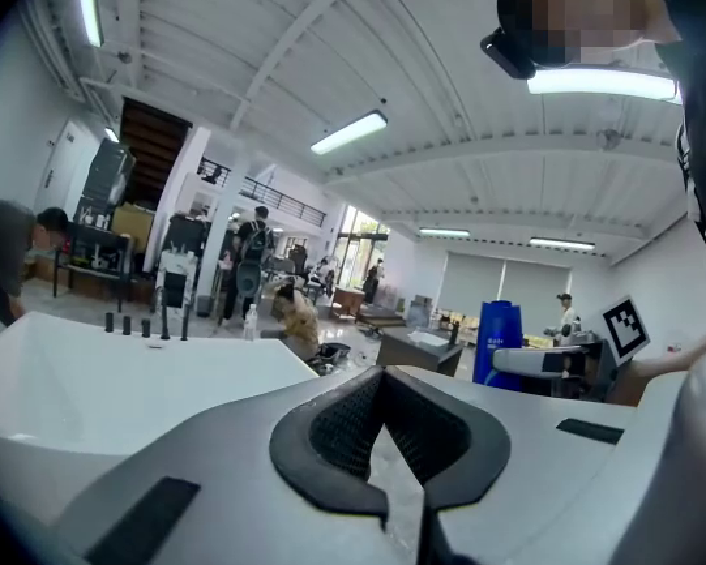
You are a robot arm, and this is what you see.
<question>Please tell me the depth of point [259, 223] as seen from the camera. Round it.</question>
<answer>253 cm</answer>
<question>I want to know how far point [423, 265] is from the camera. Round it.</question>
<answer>553 cm</answer>
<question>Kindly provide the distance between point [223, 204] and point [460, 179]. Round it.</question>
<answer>356 cm</answer>
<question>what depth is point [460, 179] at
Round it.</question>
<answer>244 cm</answer>
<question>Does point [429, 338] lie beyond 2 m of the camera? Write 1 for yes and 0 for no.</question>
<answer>0</answer>
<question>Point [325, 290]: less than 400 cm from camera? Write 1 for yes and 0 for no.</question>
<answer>0</answer>
